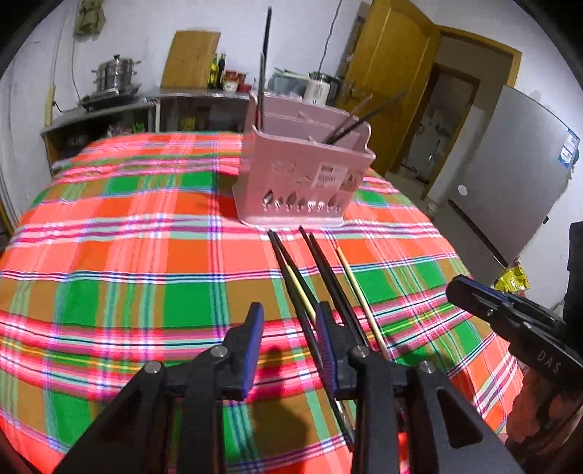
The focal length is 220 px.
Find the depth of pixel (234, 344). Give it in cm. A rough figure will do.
8 cm.
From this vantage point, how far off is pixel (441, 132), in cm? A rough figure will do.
285 cm.
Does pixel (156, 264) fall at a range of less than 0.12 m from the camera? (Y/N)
N.
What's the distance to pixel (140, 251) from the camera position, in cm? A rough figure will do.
19 cm.
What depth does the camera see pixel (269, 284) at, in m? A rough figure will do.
0.20 m.
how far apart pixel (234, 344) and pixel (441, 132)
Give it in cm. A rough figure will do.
443 cm.
